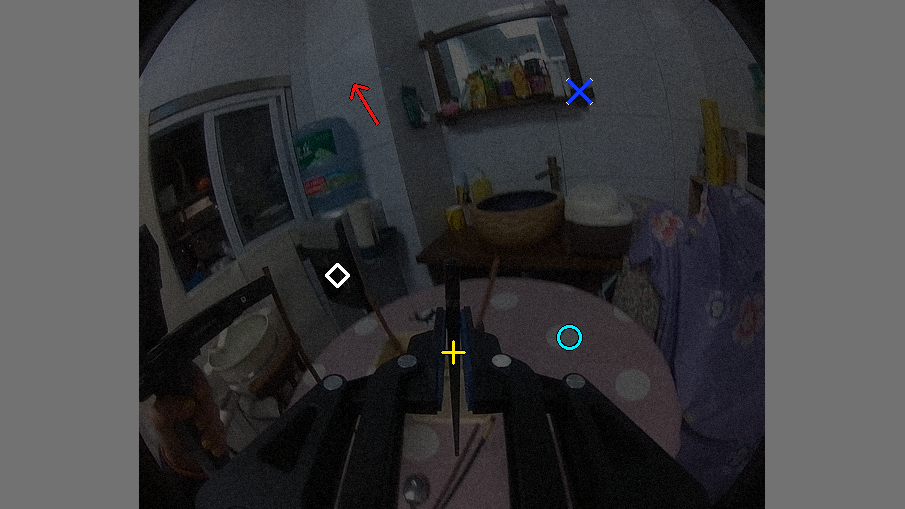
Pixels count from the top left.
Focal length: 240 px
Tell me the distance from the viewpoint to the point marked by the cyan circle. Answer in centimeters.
43.6 centimeters
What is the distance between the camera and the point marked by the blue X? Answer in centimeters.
74.6 centimeters
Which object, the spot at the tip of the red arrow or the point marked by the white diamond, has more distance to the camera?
the point marked by the white diamond
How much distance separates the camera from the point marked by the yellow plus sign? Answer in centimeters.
12.0 centimeters
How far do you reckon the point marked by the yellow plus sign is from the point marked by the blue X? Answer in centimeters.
111.0 centimeters
